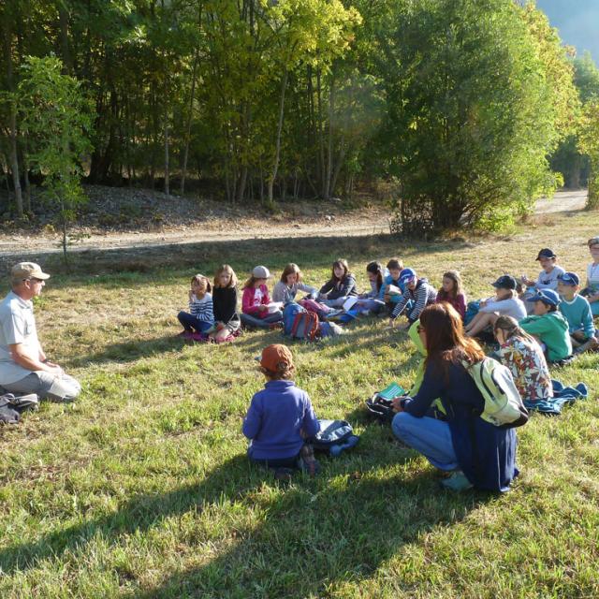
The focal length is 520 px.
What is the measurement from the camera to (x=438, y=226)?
19.1 meters

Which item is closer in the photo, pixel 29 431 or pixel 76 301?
pixel 29 431

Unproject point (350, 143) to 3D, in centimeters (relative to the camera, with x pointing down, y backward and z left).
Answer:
(-858, -2858, -281)

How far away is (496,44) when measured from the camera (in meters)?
16.5

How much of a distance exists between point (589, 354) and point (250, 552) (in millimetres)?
5206

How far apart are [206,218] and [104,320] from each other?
13796 mm

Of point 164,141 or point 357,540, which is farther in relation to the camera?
point 164,141

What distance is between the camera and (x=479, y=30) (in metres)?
16.6

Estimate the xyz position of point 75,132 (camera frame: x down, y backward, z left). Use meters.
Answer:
(-3.39, -10.53, 4.55)

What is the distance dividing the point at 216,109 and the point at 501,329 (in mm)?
22056

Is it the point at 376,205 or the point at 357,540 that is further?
the point at 376,205

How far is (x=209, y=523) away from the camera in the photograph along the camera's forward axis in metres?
3.35

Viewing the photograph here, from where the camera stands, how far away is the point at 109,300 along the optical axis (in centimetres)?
1026

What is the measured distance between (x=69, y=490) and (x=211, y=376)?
8.42 feet

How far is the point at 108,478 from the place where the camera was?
398cm

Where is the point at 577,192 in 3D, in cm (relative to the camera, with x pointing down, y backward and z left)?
(-1067, -5166, -2762)

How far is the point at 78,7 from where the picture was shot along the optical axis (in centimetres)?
1627

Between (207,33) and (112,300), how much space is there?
637 inches

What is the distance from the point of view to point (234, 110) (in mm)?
23625

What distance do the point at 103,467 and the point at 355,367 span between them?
3.16 m

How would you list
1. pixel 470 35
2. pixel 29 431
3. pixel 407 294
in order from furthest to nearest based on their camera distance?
pixel 470 35 → pixel 407 294 → pixel 29 431

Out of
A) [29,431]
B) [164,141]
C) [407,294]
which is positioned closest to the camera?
[29,431]

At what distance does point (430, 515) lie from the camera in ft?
11.2
